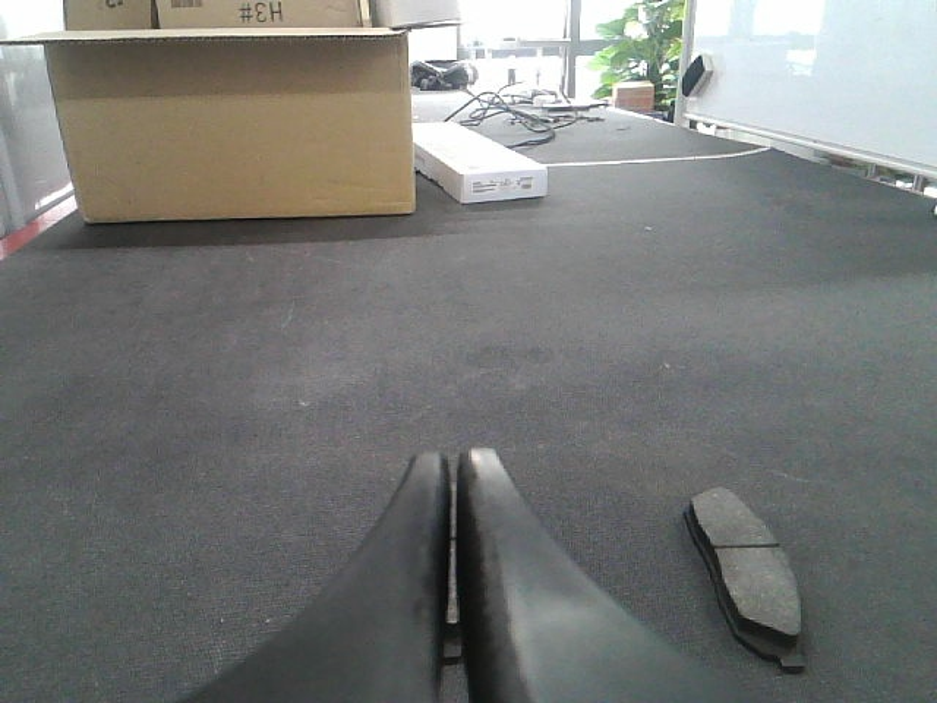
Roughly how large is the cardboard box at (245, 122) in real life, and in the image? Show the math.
Physical size ≈ 45.6 cm
Edges: (61, 128), (410, 117)
Size in pixels = sqrt((410 - 61)^2 + (128 - 117)^2) = 349 px
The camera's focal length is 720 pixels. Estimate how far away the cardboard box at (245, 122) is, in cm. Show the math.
Depth = focal length * physical size / size in pixels = 720 * 45.6 / 349 = 94.1 cm
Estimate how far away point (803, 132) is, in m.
1.45
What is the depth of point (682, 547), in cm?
37.7
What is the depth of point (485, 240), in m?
0.92
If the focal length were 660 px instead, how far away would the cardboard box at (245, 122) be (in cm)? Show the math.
Depth = focal length * physical size / size in pixels = 660 * 45.6 / 349 = 86.2 cm
